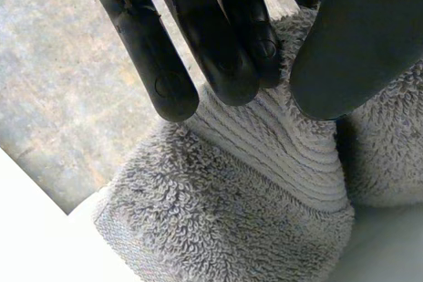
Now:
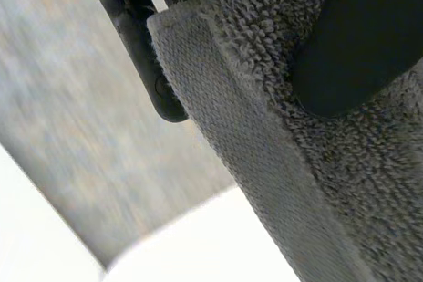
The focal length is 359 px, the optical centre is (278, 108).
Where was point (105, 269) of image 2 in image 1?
[67, 215]
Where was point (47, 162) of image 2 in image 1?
[4, 121]
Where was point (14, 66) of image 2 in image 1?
out of view
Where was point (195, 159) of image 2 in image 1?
[139, 111]
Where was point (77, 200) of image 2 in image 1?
[36, 154]
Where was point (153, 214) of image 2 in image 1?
[107, 165]
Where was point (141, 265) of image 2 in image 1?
[94, 205]
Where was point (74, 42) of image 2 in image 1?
[15, 10]
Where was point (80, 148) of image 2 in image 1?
[33, 106]
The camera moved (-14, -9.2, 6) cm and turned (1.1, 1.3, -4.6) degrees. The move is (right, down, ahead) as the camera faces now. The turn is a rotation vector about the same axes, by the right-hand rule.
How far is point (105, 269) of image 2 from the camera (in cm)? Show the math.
Match in image 1: (67, 215)
Lens distortion: small
Corrected for the turn = (67, 215) rotated by (-1.1, -1.3, 4.6) degrees = (46, 206)
Shift in y = 206 − 269 = -63 px
Pixels from centre = 206 − 108 = 98 px
Depth = (focal length × move down − pixels from centre × move ahead) ÷ shift = (359 × (-9.2) − 98 × 6) ÷ (-63) = (-3302.8 − 588) ÷ (-63) = -3890.8 ÷ (-63) = 61.8 cm
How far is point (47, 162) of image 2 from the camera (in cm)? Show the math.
Match in image 1: (4, 121)
Lens distortion: small
Corrected for the turn = (4, 121) rotated by (-1.1, -1.3, 4.6) degrees = (-10, 105)
Shift in x = -10 − 47 = -57 px
Pixels from centre = -10 − 278 = -288 px
Depth = (focal length × move right − pixels from centre × move ahead) ÷ shift = (359 × (-14) − (-288) × 6) ÷ (-57) = (-5026 − (-1728)) ÷ (-57) = -3298 ÷ (-57) = 57.9 cm
